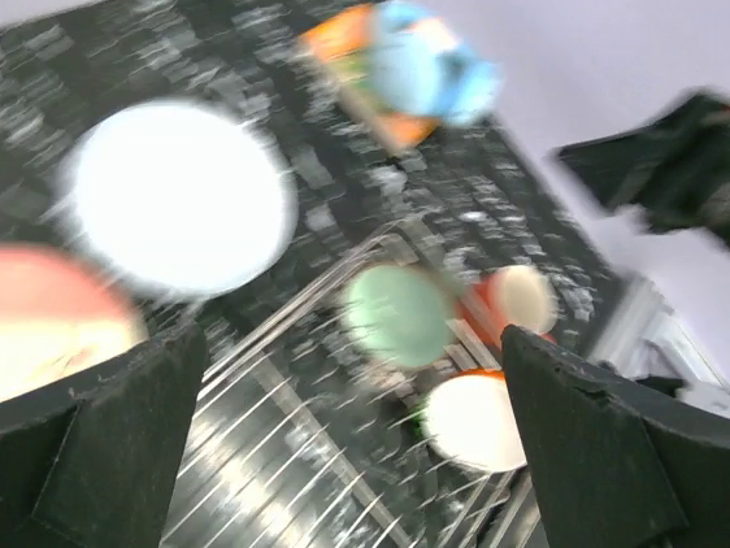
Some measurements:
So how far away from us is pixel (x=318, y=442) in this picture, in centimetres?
~52.1 centimetres
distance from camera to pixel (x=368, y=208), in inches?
~25.2 inches
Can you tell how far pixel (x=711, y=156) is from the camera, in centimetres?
~32.1 centimetres
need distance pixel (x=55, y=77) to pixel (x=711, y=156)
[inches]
~22.9 inches
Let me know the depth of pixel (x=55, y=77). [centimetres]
~50.7 centimetres
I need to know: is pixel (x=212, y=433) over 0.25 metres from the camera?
yes
